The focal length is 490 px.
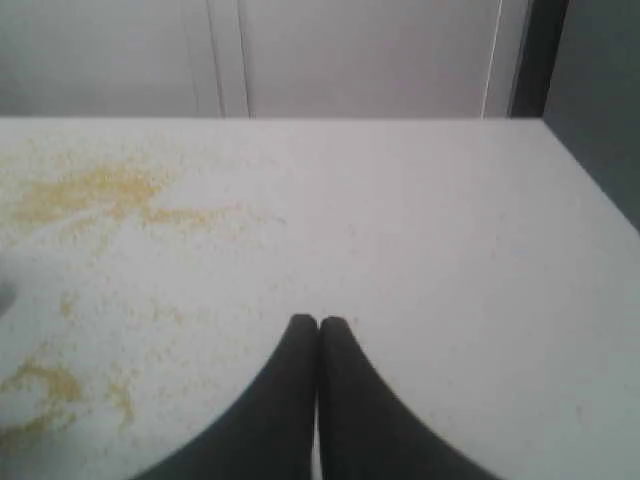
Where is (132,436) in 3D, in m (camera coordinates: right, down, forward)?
(-0.113, 0.133, 0.303)

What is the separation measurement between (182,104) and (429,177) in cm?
53.3

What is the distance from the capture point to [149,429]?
1.008 feet

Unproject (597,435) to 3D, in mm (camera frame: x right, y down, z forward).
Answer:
(163, 127, 291)

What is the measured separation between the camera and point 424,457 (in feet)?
0.197

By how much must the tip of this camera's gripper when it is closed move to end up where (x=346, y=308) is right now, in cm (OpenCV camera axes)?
(2.2, 3.8, 26.6)

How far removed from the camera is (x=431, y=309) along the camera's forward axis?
0.384 m

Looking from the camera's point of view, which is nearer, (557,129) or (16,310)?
(16,310)

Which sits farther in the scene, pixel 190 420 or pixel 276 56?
pixel 276 56

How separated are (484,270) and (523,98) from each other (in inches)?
21.64

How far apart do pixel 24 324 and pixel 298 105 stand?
615 mm

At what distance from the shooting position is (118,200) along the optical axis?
0.550 m

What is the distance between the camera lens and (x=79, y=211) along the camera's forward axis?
0.532 metres

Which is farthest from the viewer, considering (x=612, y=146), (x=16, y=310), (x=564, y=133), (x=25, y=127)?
(x=25, y=127)

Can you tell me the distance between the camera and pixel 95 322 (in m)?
0.387

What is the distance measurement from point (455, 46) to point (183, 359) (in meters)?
0.690

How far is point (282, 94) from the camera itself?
886 mm

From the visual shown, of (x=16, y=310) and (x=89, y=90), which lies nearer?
(x=16, y=310)

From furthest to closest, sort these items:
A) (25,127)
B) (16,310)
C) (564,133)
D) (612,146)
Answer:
(25,127)
(564,133)
(612,146)
(16,310)

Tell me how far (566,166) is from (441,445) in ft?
1.895

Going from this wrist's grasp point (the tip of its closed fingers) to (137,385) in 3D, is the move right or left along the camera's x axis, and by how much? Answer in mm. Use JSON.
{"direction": "left", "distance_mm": 122}

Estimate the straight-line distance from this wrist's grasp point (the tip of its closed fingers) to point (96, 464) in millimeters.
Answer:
239

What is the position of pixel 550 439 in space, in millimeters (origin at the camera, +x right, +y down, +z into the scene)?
(135, 129, 291)

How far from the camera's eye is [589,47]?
0.575 metres

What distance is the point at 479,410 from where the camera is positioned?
0.309 metres

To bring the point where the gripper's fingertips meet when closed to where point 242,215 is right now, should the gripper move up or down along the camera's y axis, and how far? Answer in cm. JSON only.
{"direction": "up", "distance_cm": 3.5}
